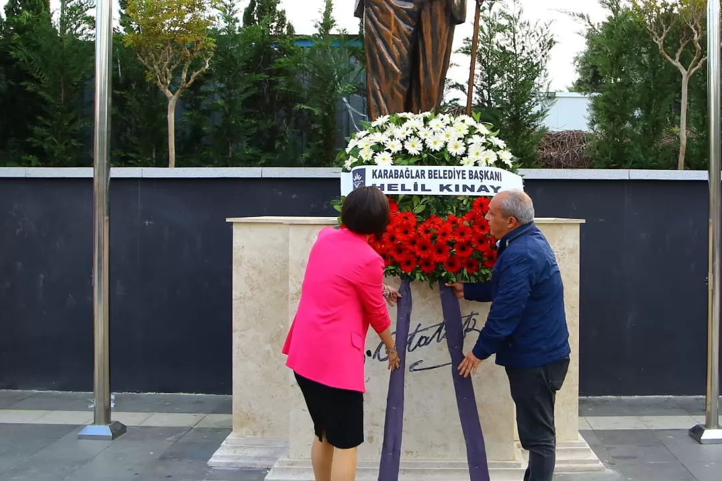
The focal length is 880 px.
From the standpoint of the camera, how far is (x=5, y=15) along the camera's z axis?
9.10 meters

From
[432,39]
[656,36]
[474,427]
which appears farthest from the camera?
[656,36]

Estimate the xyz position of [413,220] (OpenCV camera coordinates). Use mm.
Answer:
(235, -89, 3888)

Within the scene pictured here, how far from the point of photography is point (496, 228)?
3610mm

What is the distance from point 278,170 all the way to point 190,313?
123 cm

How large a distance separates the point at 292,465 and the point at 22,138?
5535mm

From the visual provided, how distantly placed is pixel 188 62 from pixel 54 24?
1.51m

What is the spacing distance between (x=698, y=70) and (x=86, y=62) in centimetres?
585

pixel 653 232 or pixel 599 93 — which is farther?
pixel 599 93

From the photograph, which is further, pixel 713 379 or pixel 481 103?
pixel 481 103

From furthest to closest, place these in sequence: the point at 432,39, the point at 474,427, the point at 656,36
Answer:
the point at 656,36 > the point at 432,39 > the point at 474,427

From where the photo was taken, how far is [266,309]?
5.01 meters

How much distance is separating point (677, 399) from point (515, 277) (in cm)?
341

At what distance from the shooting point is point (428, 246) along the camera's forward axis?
12.5 feet

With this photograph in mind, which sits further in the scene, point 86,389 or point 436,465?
point 86,389

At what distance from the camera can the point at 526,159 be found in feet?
26.3

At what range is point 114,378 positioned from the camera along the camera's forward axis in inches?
264

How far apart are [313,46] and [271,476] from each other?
480 cm

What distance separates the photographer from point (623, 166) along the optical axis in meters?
8.29

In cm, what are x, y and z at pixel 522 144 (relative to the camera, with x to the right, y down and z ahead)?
(151, -90, 804)

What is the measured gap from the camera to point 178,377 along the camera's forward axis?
6.62 meters

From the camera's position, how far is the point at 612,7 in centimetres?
851

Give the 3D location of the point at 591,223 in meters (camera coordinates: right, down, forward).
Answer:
(1.71, -0.13, 6.39)
